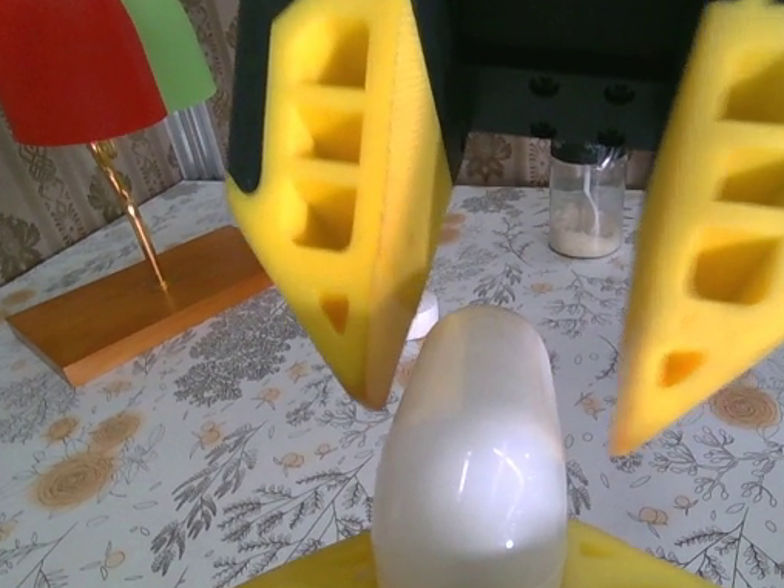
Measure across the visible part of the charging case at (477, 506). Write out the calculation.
Real span: about 2.0 cm
Opposite edges: (374, 506), (567, 506)
Span in the image = 567 - 374 = 193 px
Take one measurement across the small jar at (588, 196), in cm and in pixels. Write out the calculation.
Real span: about 6.2 cm
Opposite edges: (550, 196), (624, 196)
Span in the image = 624 - 550 = 74 px
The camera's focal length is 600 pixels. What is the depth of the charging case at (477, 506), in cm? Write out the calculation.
Depth = focal length * real span / span in the image = 600 * 2.0 / 193 = 6.2 cm
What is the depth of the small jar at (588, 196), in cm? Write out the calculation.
Depth = focal length * real span / span in the image = 600 * 6.2 / 74 = 50.3 cm
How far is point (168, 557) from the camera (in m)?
0.301
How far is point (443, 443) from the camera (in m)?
0.061
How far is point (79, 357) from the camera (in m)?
0.429
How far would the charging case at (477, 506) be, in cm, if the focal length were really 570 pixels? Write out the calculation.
Depth = focal length * real span / span in the image = 570 * 2.0 / 193 = 5.9 cm
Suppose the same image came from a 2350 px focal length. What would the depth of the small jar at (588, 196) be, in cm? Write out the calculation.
Depth = focal length * real span / span in the image = 2350 * 6.2 / 74 = 196.9 cm
